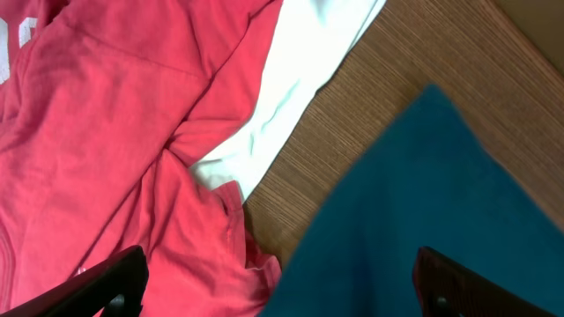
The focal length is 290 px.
Question: The blue cloth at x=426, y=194, left or right of the fingertips, and how much? Reply in plain English.
Answer: From here, 136 millimeters to the right.

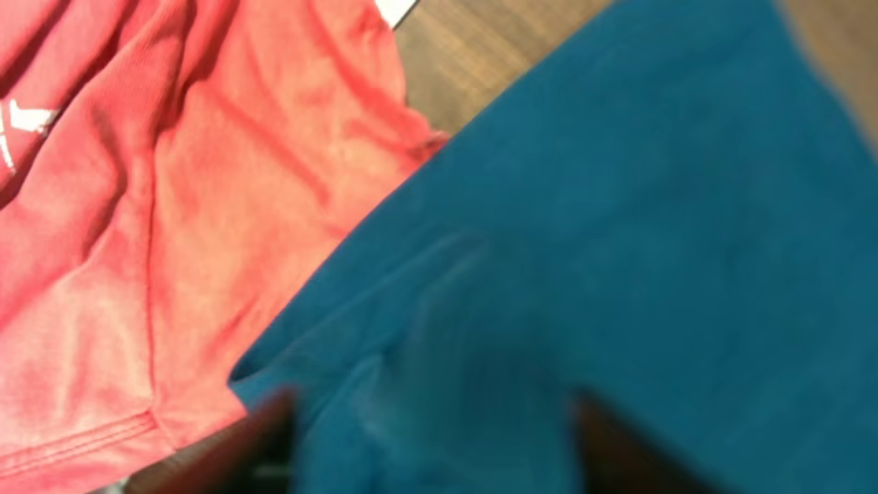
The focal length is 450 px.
Question: The blue cloth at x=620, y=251, left or right of the fingertips, and how much? Reply in plain English.
Answer: From here, 86 millimeters to the right.

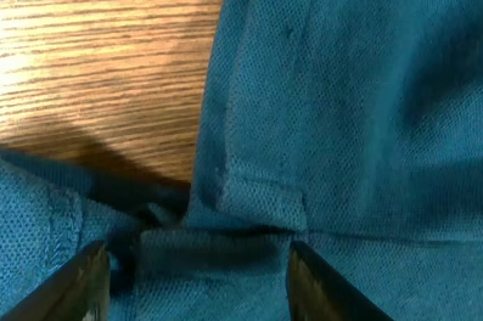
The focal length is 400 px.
Question: The blue cloth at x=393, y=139, left or right of the fingertips, and how much? Reply in plain English.
Answer: From here, 62 millimeters to the right.

